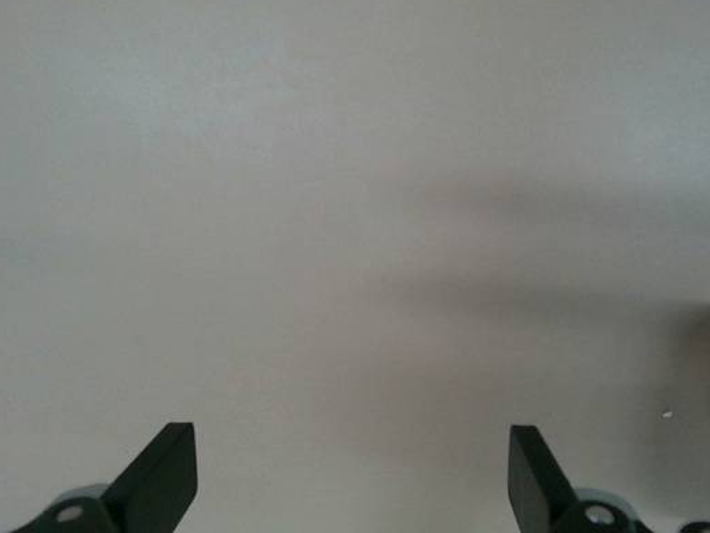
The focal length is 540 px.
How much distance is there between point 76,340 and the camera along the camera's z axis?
1.945ft

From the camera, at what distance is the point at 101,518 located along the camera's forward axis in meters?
0.107

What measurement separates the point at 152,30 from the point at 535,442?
525 mm

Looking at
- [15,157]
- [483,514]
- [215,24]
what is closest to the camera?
[215,24]

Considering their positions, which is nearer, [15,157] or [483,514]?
[15,157]

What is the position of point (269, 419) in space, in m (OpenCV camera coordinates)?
(-0.094, 0.168, 0.599)

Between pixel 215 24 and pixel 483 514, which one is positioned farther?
pixel 483 514

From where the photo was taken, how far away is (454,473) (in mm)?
600

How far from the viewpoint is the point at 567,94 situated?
1.646 feet

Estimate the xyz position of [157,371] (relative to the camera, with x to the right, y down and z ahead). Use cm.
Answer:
(-21.4, 11.4, 59.5)

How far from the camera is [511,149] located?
0.517 meters

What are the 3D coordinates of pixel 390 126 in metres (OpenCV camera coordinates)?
(0.035, -0.138, 0.520)

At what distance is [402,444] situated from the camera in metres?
0.596

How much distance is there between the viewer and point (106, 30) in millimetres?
519

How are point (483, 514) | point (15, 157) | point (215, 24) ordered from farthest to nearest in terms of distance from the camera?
point (483, 514) > point (15, 157) > point (215, 24)

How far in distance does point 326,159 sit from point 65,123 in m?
0.263

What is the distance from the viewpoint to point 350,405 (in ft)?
1.933

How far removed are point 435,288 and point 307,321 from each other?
0.139m

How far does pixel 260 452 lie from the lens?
0.609 meters

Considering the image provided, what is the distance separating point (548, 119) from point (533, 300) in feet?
0.607

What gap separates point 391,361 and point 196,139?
0.304 m

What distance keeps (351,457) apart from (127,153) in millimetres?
402

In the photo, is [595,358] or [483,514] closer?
[595,358]
